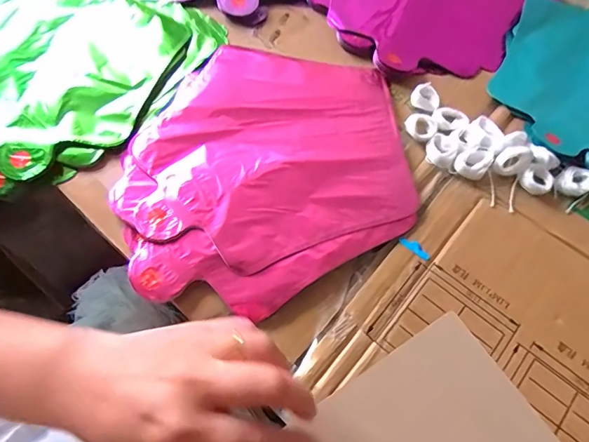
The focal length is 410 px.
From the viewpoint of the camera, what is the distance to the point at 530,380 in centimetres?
29.8

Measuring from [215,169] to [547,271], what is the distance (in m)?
0.278

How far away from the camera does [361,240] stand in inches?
13.03

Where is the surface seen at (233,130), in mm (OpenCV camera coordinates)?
(-55, -82, 370)

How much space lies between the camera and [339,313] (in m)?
0.312

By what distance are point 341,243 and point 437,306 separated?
8.6 cm

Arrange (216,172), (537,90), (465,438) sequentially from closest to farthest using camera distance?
1. (465,438)
2. (216,172)
3. (537,90)

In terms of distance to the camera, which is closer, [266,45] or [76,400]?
[76,400]

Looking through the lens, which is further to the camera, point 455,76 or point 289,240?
point 455,76

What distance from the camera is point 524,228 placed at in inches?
13.77

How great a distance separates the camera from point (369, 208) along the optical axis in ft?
1.122

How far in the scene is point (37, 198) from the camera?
0.955m

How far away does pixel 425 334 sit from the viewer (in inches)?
11.84

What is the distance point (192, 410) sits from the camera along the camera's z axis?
197 mm

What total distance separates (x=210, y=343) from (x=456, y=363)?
0.177 meters

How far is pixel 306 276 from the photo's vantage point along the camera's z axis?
0.314 meters

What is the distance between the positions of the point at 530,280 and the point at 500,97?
0.191 metres

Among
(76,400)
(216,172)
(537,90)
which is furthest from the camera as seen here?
(537,90)

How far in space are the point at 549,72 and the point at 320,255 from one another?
1.055 ft

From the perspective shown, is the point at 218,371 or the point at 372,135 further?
the point at 372,135

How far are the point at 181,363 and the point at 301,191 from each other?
0.577 feet

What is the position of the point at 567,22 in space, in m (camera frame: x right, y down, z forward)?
(0.300, -0.218, 0.470)

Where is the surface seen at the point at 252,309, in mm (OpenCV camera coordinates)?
(-31, 65, 302)
